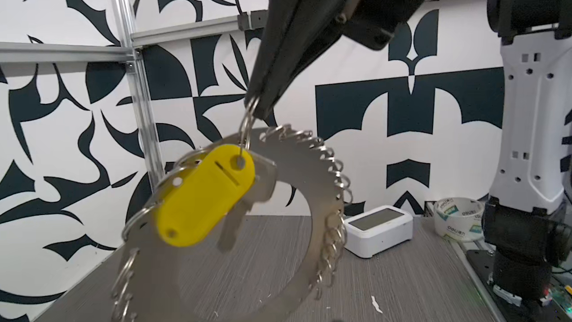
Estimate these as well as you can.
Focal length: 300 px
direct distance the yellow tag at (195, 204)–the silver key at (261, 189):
3.1 centimetres
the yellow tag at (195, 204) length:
5.0 centimetres
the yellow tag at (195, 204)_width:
2.2 centimetres
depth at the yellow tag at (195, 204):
12.7 centimetres
